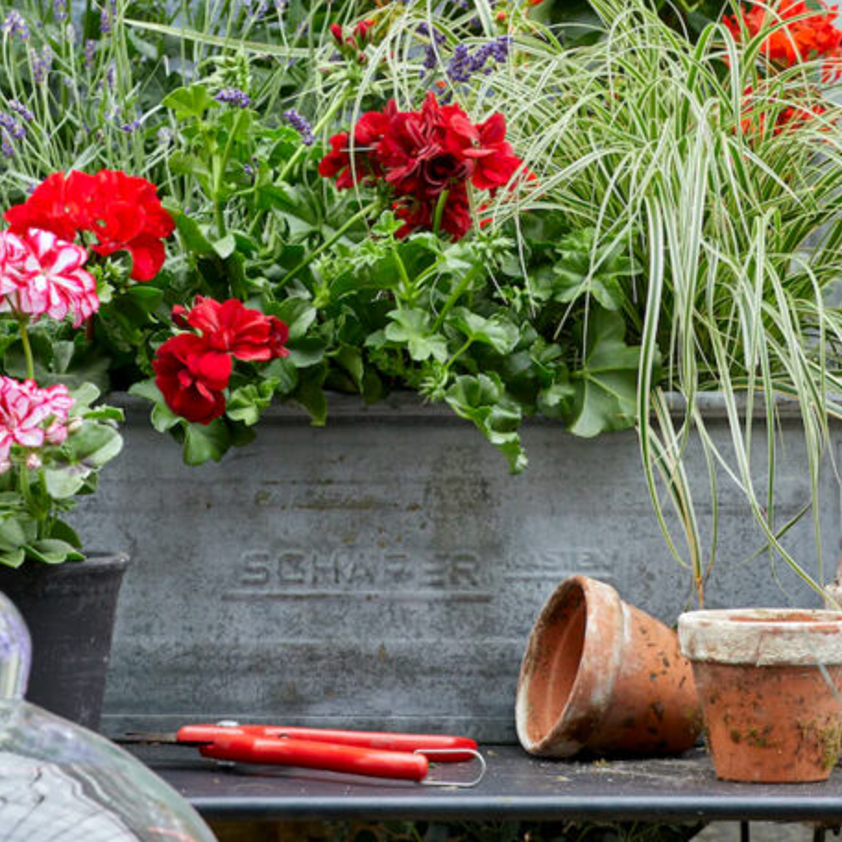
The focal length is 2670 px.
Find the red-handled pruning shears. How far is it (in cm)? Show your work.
Position in the image: (329, 752)
Edges: (130, 737), (481, 763)
Span in the image = √((481 - 130)² + (763 - 737)²) = 352 px
Actual span ≈ 23.0 cm
Depth = focal length × actual span / span in the image = 2670 × 23.0 / 352 = 174.5 cm
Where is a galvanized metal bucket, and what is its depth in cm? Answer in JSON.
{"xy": [410, 562], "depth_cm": 186.0}
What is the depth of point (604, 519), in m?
1.876
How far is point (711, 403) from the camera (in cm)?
187.1
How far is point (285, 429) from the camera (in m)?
1.852
